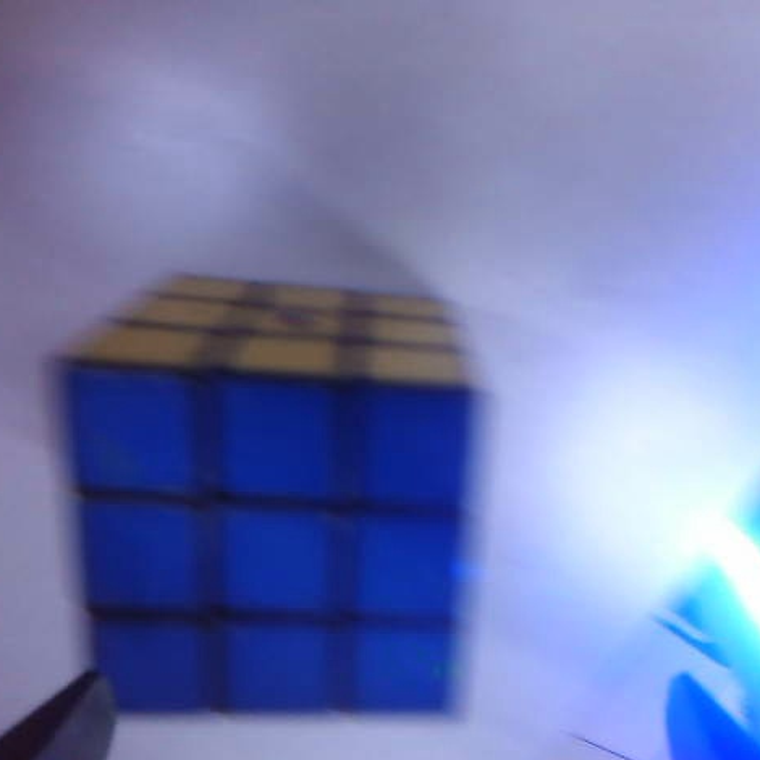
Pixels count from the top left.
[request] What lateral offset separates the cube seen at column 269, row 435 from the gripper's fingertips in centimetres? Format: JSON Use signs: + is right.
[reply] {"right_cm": -1.7}
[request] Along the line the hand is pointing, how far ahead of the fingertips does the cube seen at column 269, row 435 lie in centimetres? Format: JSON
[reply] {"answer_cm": 2.2}
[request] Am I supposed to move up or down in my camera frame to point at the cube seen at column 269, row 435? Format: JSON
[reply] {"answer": "up"}
